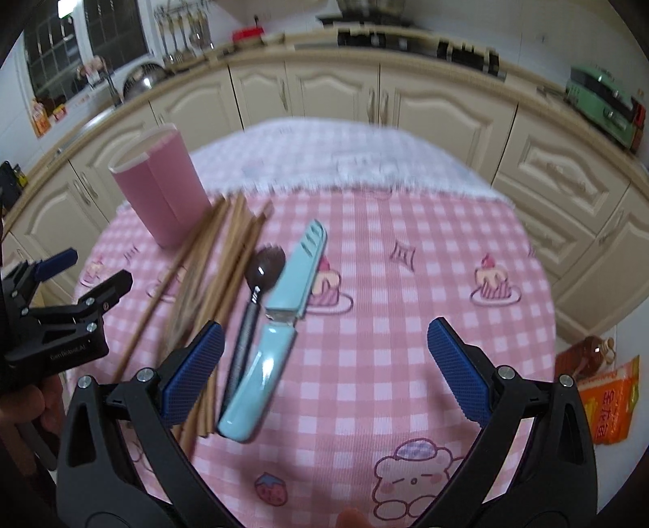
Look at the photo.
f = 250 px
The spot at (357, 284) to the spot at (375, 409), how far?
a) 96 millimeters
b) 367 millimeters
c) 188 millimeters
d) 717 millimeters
a
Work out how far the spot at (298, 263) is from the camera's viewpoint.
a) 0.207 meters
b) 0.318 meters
a
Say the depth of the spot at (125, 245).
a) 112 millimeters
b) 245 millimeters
b
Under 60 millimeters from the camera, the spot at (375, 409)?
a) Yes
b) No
b
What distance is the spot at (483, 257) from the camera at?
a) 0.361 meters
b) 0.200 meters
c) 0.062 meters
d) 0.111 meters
b
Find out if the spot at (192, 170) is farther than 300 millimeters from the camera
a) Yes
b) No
b
